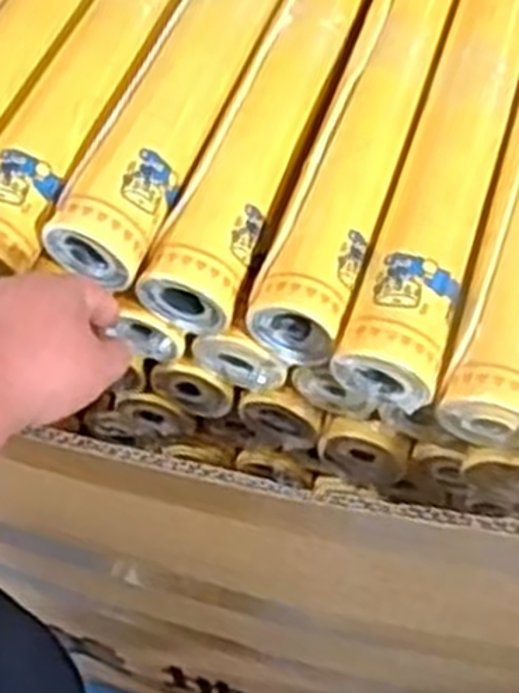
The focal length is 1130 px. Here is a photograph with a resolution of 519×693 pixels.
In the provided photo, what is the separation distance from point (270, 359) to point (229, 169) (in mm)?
128

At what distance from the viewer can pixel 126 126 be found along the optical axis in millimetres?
725

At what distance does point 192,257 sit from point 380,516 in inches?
9.43

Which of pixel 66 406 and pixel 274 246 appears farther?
pixel 274 246

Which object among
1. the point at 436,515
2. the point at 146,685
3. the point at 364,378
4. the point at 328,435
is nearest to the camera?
the point at 436,515

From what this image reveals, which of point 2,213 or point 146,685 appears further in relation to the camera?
point 146,685

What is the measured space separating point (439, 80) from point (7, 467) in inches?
15.64

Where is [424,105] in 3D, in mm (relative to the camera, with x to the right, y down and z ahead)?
(115, -168, 777)

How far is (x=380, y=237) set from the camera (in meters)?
0.72

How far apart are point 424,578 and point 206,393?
0.804ft

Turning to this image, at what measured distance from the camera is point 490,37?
0.81 m

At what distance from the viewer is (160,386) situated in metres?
0.80

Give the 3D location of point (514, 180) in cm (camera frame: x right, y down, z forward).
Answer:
(16.9, -11.0, 73.8)

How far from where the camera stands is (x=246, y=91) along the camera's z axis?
0.77 meters

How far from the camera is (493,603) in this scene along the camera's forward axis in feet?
1.97

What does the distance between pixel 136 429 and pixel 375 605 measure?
10.41 inches

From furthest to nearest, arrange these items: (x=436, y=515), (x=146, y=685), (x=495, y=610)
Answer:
(x=146, y=685) > (x=495, y=610) > (x=436, y=515)

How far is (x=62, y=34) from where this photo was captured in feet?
2.56

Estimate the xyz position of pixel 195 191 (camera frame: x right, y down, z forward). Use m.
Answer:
(-0.041, -0.101, 0.729)

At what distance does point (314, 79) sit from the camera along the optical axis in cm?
79.0

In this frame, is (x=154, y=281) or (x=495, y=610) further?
(x=154, y=281)

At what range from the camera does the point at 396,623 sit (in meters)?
0.67

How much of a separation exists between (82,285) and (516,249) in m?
0.28
